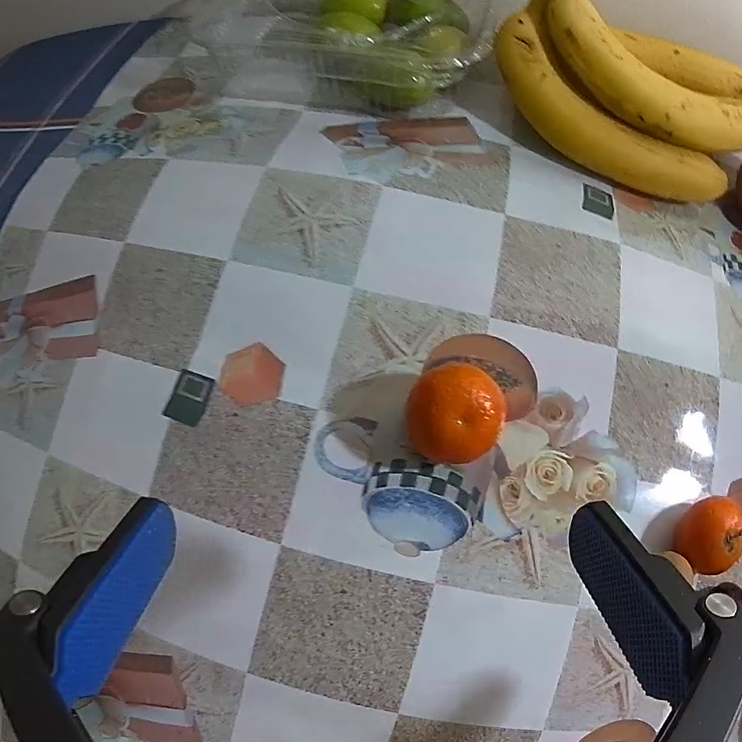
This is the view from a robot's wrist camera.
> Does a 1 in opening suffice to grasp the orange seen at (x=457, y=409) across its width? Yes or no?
no
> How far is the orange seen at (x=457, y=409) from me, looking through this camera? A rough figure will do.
7 in
